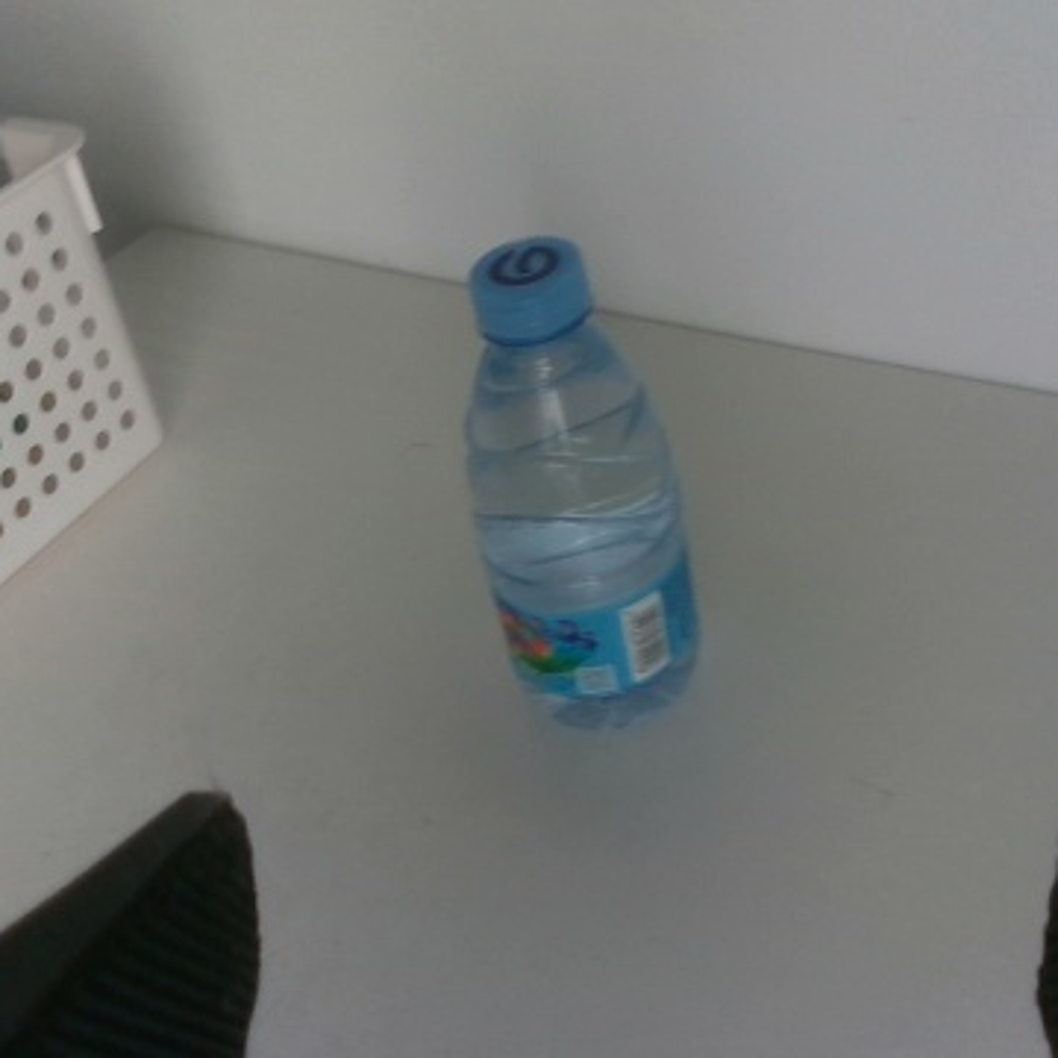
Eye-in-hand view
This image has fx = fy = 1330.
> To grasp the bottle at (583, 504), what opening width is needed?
approximately 6.1 centimetres
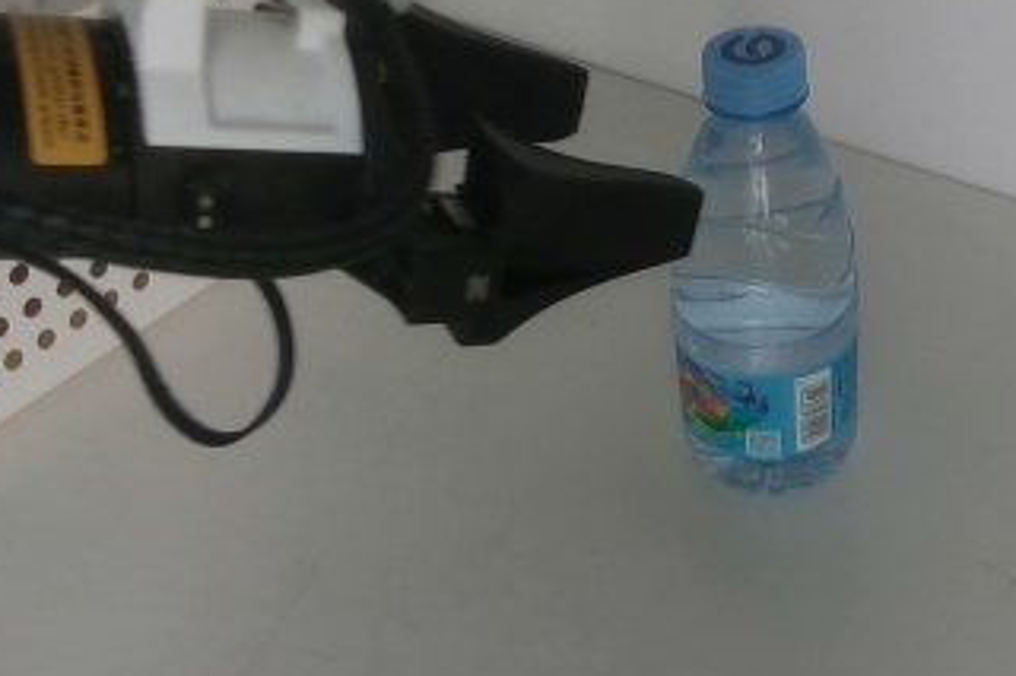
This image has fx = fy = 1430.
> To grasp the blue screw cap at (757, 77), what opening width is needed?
approximately 3.0 centimetres
